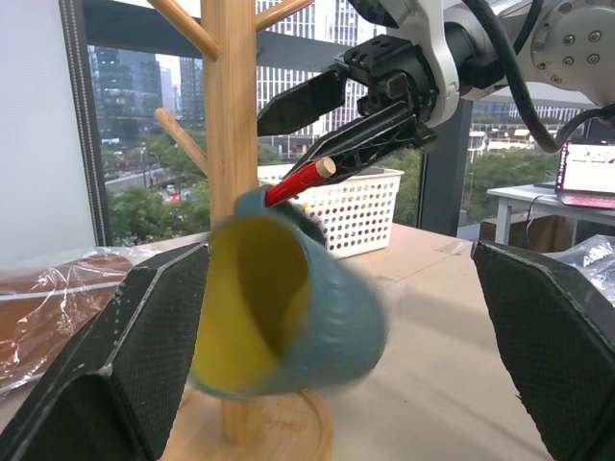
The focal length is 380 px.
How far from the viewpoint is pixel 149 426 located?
6.5 cm

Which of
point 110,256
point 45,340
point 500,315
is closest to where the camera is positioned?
point 500,315

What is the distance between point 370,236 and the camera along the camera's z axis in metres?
0.637

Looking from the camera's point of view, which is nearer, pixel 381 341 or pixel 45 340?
pixel 381 341

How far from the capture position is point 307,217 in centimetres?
22.3

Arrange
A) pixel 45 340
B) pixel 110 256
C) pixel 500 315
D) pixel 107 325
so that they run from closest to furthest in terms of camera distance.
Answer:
pixel 107 325, pixel 500 315, pixel 45 340, pixel 110 256

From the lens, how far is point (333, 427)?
0.275m

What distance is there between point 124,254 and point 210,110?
0.257 m

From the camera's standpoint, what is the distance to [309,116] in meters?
0.256

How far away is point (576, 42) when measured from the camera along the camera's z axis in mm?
216

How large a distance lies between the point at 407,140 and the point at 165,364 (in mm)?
171

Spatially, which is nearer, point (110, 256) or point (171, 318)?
point (171, 318)

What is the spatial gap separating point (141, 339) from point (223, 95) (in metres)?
0.164

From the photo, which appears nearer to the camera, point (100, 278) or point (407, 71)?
point (407, 71)

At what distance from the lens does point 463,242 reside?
72.3 centimetres

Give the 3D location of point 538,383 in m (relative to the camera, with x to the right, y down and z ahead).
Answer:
(0.043, 0.028, 0.071)

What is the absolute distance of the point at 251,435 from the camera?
0.251 m

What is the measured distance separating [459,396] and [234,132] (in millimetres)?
270

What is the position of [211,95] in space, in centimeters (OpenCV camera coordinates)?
(-5.2, -7.4, 20.3)

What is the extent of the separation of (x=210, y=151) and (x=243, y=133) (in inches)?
0.86

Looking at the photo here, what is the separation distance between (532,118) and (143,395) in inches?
9.10

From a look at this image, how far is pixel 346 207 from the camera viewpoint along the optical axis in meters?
0.588

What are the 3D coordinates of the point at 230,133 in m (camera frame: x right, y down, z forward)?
(-0.042, -0.054, 0.204)
